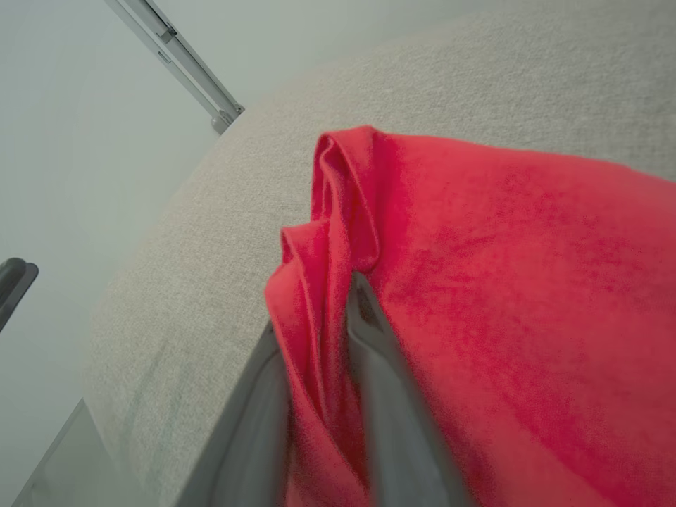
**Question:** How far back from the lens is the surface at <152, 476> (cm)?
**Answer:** 21.2

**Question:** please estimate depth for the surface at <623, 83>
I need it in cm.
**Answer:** 17.7

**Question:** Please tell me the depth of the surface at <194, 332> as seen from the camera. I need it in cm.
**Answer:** 25.4

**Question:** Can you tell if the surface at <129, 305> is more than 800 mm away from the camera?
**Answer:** No

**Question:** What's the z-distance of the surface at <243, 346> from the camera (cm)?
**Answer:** 21.7

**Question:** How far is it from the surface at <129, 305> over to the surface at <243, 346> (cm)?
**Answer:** 19.5

